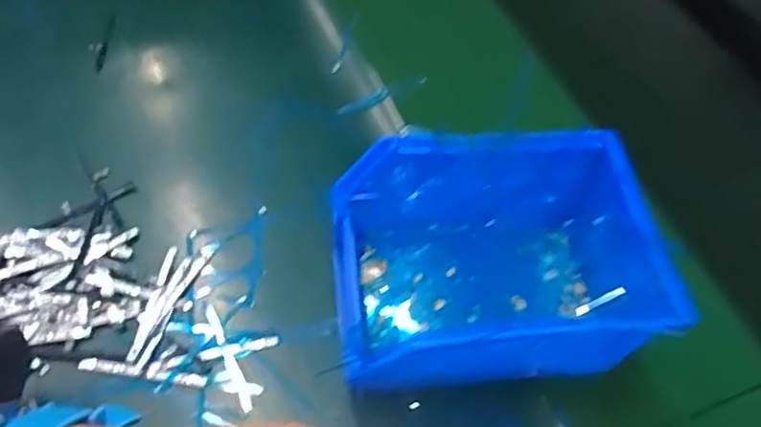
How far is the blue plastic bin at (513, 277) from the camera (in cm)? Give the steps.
Edge pixels: (336, 308), (696, 308)
Physical span ≈ 17.3 cm
Apparent span = 696 - 336 = 360 px
Focal length ≈ 630 px
Depth = focal length * physical span / apparent span = 630 * 17.3 / 360 = 30.3 cm
